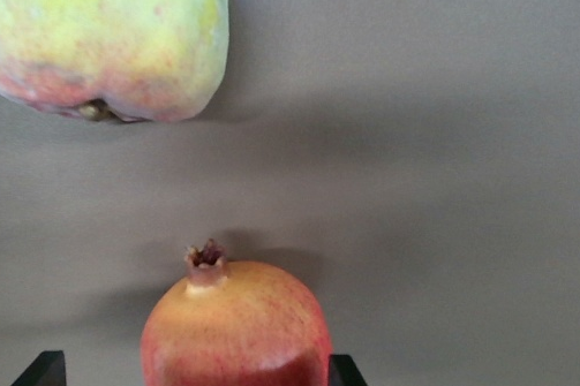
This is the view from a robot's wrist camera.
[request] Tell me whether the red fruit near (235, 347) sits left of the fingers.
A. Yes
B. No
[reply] B
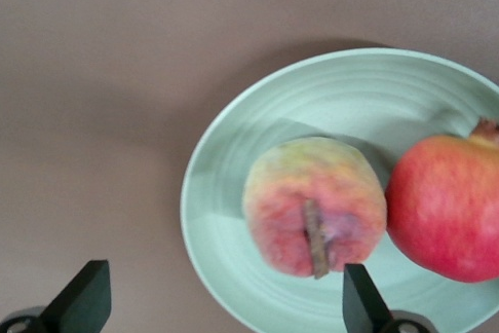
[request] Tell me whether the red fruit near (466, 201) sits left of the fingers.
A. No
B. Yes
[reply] A
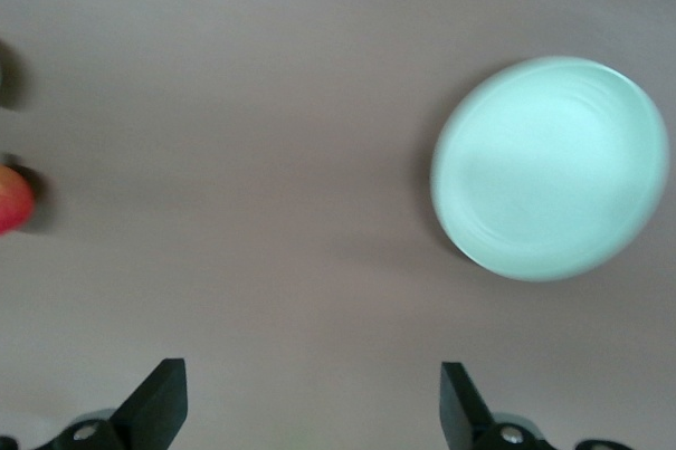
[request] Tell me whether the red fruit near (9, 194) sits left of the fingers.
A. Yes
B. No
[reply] A
